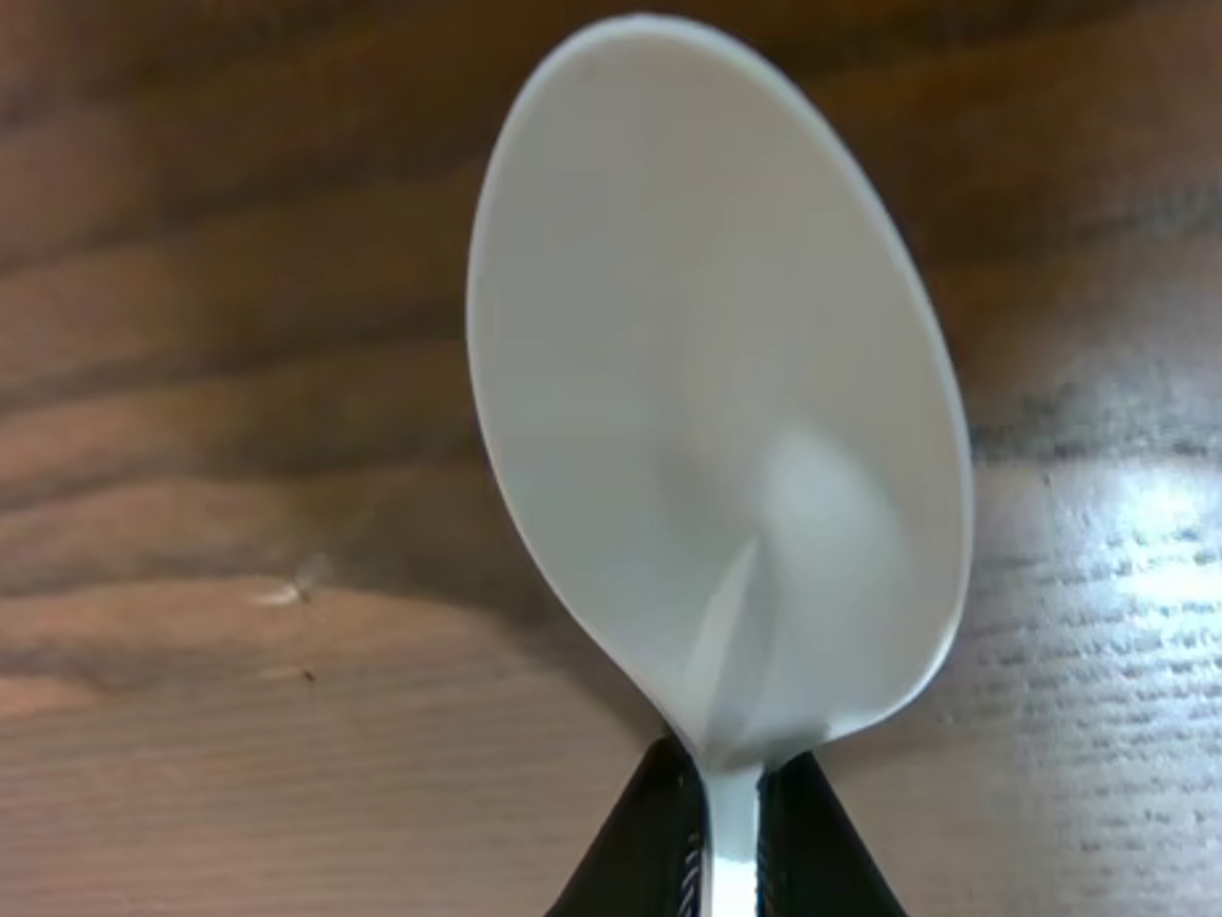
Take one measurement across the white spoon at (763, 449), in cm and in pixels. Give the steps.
Physical span ≈ 4.0 cm
Opposite edges: (531, 551), (950, 368)
Span in the image = √((950 − 531)² + (551 − 368)²) = 457 px
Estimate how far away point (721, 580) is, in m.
0.077
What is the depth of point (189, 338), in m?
0.074
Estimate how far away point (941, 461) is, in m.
0.068
